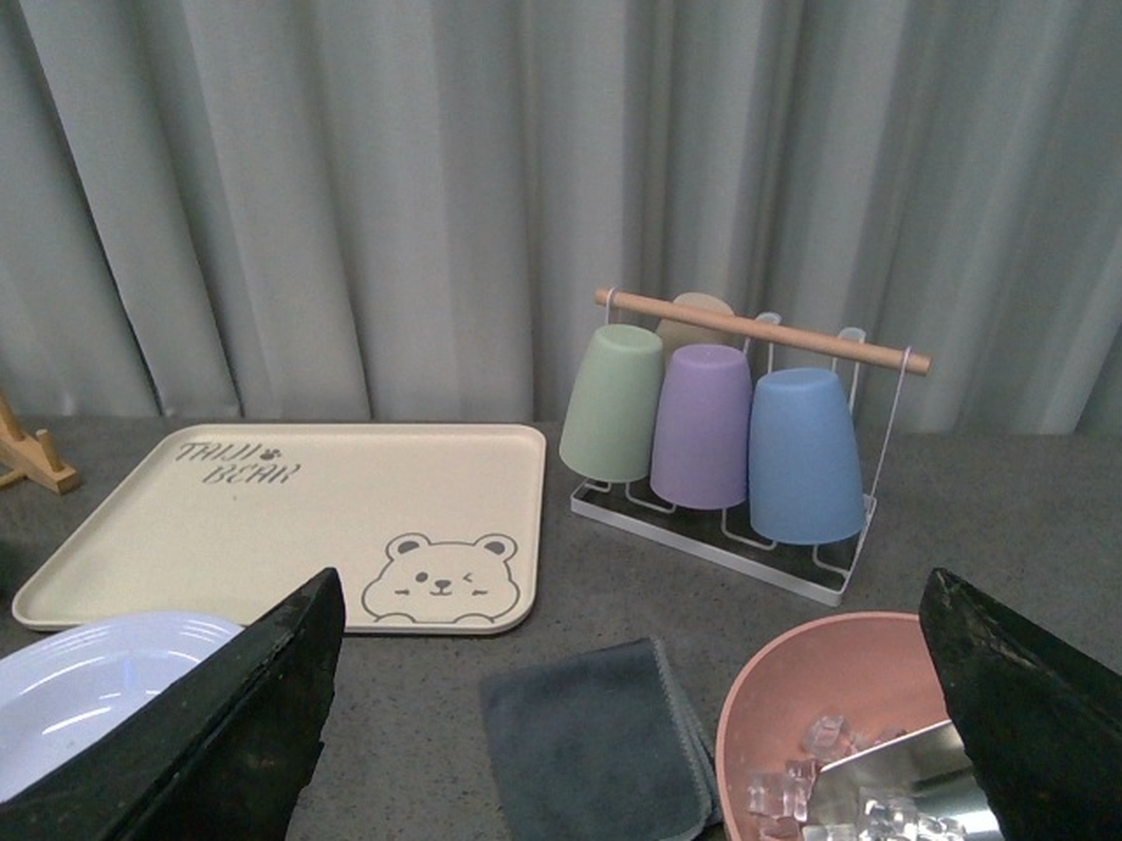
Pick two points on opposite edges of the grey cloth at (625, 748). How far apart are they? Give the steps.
Real size ≈ 12.2 cm
Opposite edges: (495, 780), (701, 731)
Size in the image = sqrt((701 - 495)^2 + (780 - 731)^2) = 212 px
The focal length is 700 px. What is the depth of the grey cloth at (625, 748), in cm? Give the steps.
Distance = focal length * real size / size in the image = 700 * 12.2 / 212 = 40.3 cm
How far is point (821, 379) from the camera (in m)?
0.456
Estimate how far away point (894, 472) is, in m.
0.665
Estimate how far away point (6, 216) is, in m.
0.635
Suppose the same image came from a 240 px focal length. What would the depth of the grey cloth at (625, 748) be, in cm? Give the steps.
Distance = focal length * real size / size in the image = 240 * 12.2 / 212 = 13.8 cm
